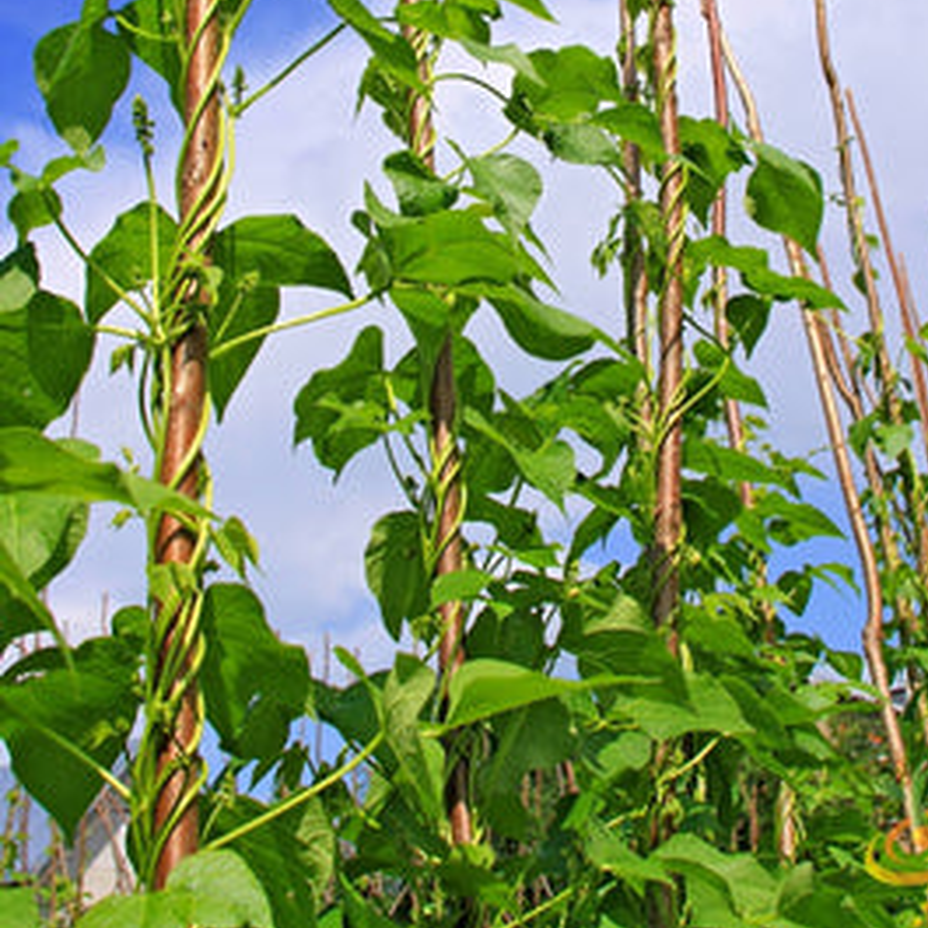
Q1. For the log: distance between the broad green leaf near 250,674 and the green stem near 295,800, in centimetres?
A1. approx. 7.2 centimetres

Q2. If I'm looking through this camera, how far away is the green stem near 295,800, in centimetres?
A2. approx. 107.3 centimetres

